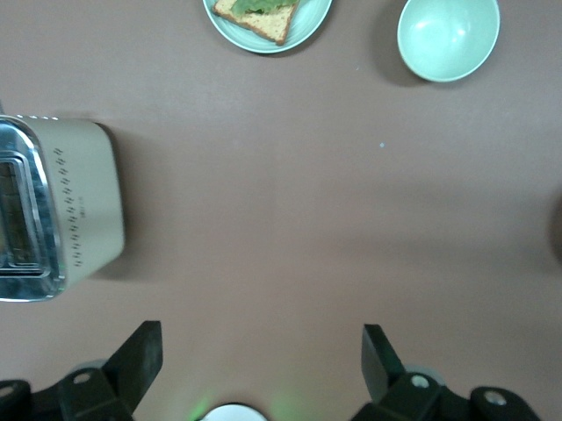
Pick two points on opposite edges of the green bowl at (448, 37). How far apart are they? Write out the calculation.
Actual size ≈ 13.1 cm
Edges: (398, 41), (495, 41)
Size in the image = 495 − 398 = 97 px
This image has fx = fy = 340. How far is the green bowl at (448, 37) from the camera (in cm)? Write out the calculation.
Depth = focal length × actual size ÷ size in the image = 340 × 13.1 ÷ 97 = 45.9 cm
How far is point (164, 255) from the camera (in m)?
0.624
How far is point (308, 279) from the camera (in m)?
0.614
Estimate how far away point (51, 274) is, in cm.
45.2
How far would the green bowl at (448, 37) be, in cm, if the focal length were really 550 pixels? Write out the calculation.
Depth = focal length × actual size ÷ size in the image = 550 × 13.1 ÷ 97 = 74.3 cm
